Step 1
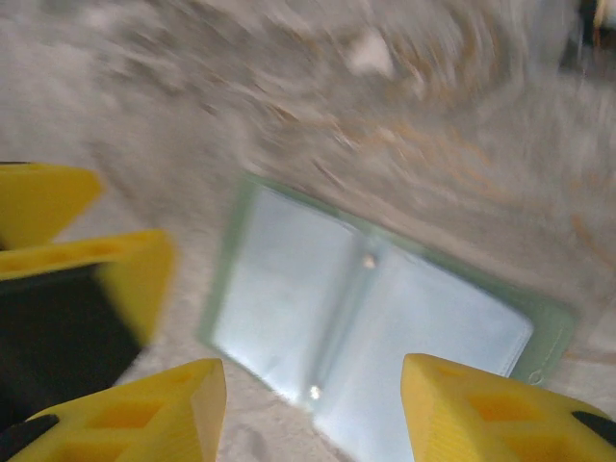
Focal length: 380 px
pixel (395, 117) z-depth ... 16.4 centimeters.
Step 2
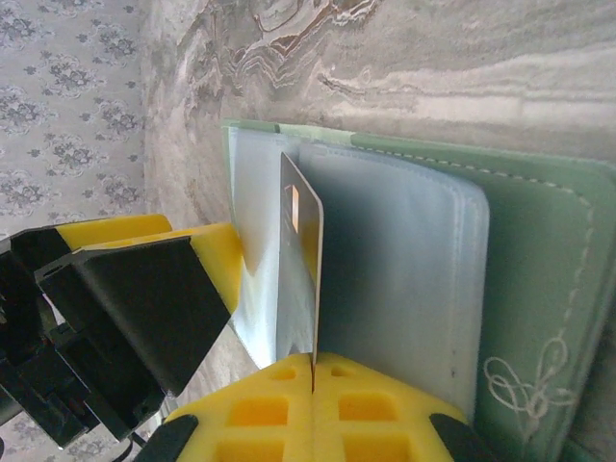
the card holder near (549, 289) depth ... 5.7 centimeters.
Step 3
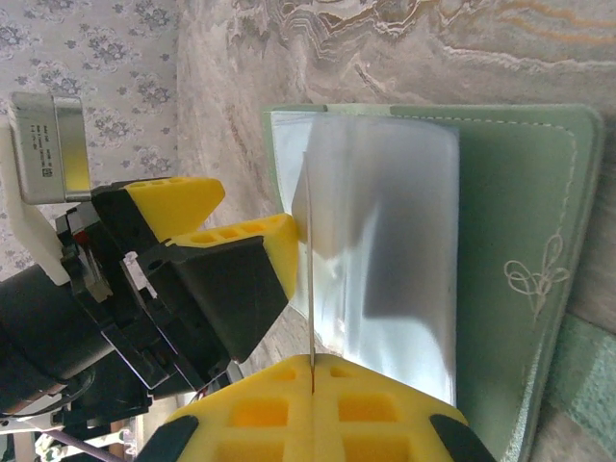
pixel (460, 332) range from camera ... 10.7 centimeters.
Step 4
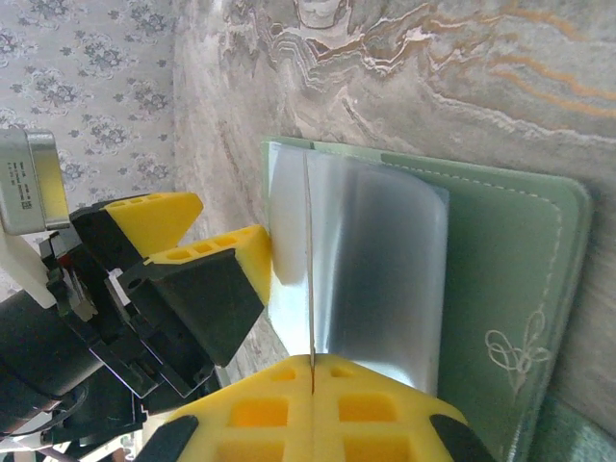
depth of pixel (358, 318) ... 11.9 centimeters.
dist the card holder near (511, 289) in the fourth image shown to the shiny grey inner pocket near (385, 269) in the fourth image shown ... 3.4 centimeters.
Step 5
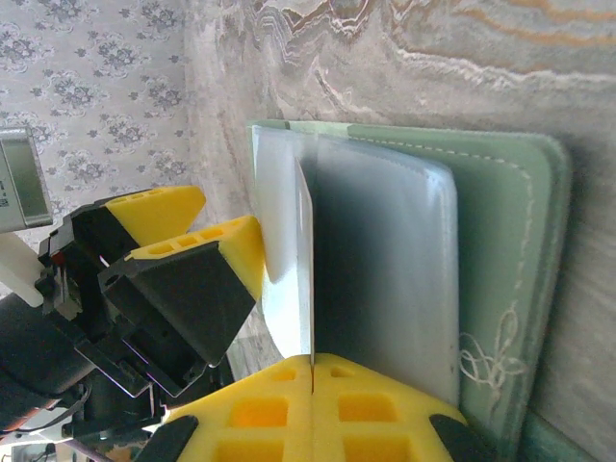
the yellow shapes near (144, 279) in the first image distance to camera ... 12.5 centimeters.
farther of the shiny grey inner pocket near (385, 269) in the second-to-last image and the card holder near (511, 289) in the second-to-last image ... The shiny grey inner pocket.
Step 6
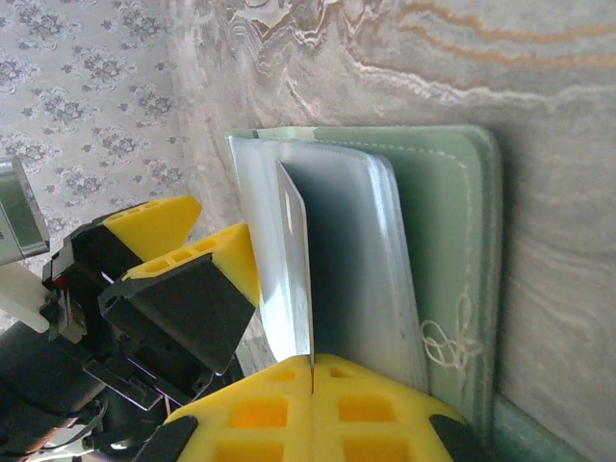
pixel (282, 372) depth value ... 8.1 centimeters.
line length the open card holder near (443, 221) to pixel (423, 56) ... 2.8 centimeters.
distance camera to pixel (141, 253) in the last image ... 26.1 centimeters.
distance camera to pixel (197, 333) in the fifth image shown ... 16.0 centimeters.
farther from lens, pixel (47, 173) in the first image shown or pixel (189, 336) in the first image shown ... Pixel (189, 336) in the first image shown.
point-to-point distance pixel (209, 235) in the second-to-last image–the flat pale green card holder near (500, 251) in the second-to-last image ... 13.6 centimeters.
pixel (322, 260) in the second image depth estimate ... 11.0 centimeters.
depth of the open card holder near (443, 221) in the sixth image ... 6.4 centimeters.
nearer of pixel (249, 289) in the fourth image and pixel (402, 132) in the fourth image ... Pixel (402, 132) in the fourth image.
